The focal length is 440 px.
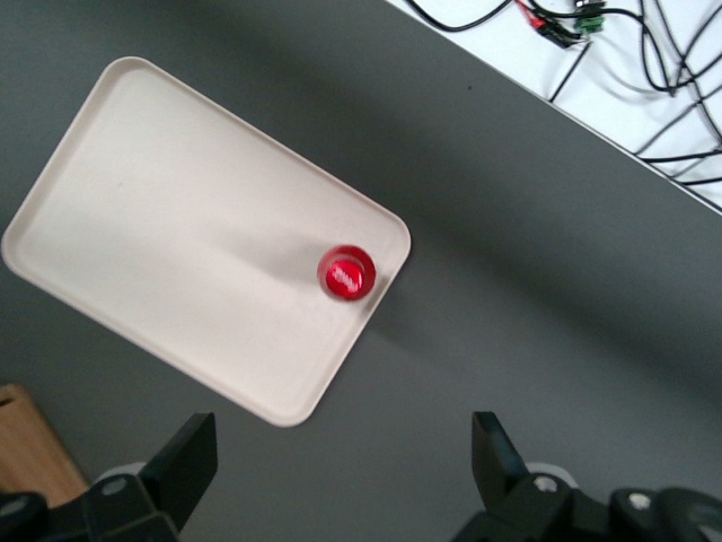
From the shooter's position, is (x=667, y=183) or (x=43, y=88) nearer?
(x=43, y=88)

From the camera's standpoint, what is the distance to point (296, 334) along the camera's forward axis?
489 mm

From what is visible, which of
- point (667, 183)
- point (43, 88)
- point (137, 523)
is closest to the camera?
point (137, 523)

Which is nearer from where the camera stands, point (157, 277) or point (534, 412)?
point (157, 277)

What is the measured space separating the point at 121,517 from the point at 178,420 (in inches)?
17.51

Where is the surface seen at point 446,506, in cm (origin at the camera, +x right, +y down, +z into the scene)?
(9.4, 27.6, 50.6)

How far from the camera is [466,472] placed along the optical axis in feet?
1.66

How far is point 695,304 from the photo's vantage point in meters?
0.52

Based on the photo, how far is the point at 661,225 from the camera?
1.671 ft

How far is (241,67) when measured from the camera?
0.48 m

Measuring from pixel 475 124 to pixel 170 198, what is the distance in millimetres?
350

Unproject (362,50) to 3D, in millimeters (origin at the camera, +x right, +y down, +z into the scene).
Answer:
(-4, -247, 482)

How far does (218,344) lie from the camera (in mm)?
484

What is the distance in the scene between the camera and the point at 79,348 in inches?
18.77

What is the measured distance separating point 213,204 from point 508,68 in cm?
36.6

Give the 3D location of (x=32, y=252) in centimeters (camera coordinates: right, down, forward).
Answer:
(-36.4, -2.1, 46.9)

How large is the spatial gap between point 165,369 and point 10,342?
0.554 ft

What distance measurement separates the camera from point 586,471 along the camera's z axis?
1.688 feet

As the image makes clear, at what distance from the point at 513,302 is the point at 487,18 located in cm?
32.5

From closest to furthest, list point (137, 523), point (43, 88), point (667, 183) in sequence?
point (137, 523), point (43, 88), point (667, 183)

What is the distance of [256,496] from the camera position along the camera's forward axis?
0.49 meters

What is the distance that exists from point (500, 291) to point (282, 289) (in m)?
0.25
